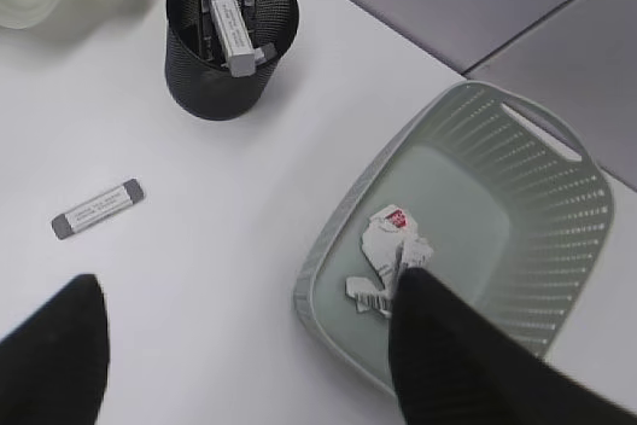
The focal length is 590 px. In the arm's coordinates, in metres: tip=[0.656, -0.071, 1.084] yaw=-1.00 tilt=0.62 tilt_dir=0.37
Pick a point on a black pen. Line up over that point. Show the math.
Black pen: pixel (205, 15)
Going straight down, the gripper lands at: (188, 305)
Gap right in the picture: about 0.007 m
Gap up in the picture: about 0.185 m
Picture right, in the arm's axes = (cos(yaw), sin(yaw)) = (cos(-1.00), sin(-1.00)) = (0.540, -0.841)
Picture up, in the arm's axes = (-sin(yaw), cos(yaw)) = (0.841, 0.540)
Move = gap right * picture right + gap up * picture up = 0.007 * (0.540, -0.841) + 0.185 * (0.841, 0.540) = (0.159, 0.094) m
New position = tip + move = (0.656, -0.071) + (0.159, 0.094) = (0.815, 0.023) m
Distance to move = sqrt(0.159^2 + 0.094^2) = 0.185 m
Lined up before moving (within 0.02 m)? 0.185 >= 0.02, so no
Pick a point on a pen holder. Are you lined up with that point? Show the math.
Pen holder: pixel (205, 89)
Going straight down, the gripper lands at: (188, 305)
Gap right in the picture: about 0.008 m
Gap up in the picture: about 0.140 m
Picture right, in the arm's axes = (cos(yaw), sin(yaw)) = (cos(-1.00), sin(-1.00)) = (0.540, -0.841)
Picture up, in the arm's axes = (-sin(yaw), cos(yaw)) = (0.841, 0.540)
Move = gap right * picture right + gap up * picture up = 0.008 * (0.540, -0.841) + 0.140 * (0.841, 0.540) = (0.122, 0.069) m
New position = tip + move = (0.656, -0.071) + (0.122, 0.069) = (0.778, -0.002) m
Distance to move = sqrt(0.122^2 + 0.069^2) = 0.140 m
Lined up (within 0.02 m)? 0.140 >= 0.02, so no
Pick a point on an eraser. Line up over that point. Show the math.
Eraser: pixel (95, 210)
Going straight down, the gripper lands at: (188, 305)
Gap right in the picture: about -0.063 m
Gap up in the picture: about 0.064 m
Picture right, in the arm's axes = (cos(yaw), sin(yaw)) = (cos(-1.00), sin(-1.00)) = (0.540, -0.841)
Picture up, in the arm's axes = (-sin(yaw), cos(yaw)) = (0.841, 0.540)
Move = gap right * picture right + gap up * picture up = -0.063 * (0.540, -0.841) + 0.064 * (0.841, 0.540) = (0.020, 0.088) m
New position = tip + move = (0.656, -0.071) + (0.020, 0.088) = (0.676, 0.017) m
Distance to move = sqrt(0.020^2 + 0.088^2) = 0.090 m
Lined up before moving (within 0.02 m)? 0.090 >= 0.02, so no
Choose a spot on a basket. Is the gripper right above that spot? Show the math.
Basket: pixel (514, 214)
Going straight down, the gripper lands at: (188, 305)
Gap right in the picture: about 0.249 m
Gap up in the picture: about 0.066 m
Picture right, in the arm's axes = (cos(yaw), sin(yaw)) = (cos(-1.00), sin(-1.00)) = (0.540, -0.841)
Picture up, in the arm's axes = (-sin(yaw), cos(yaw)) = (0.841, 0.540)
Move = gap right * picture right + gap up * picture up = 0.249 * (0.540, -0.841) + 0.066 * (0.841, 0.540) = (0.190, -0.174) m
New position = tip + move = (0.656, -0.071) + (0.190, -0.174) = (0.846, -0.245) m
Distance to move = sqrt(0.190^2 + (-0.174)^2) = 0.258 m
Lined up (within 0.02 m)? 0.258 >= 0.02, so no
